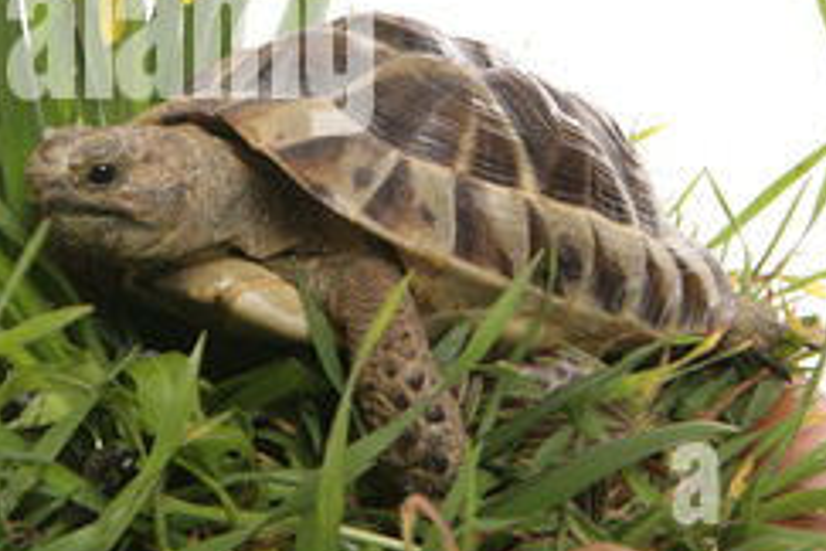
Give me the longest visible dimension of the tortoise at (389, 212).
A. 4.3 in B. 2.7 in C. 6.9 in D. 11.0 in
C.
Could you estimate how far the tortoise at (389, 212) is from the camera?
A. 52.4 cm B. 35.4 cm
A.
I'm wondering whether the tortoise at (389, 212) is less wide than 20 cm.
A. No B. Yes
B.
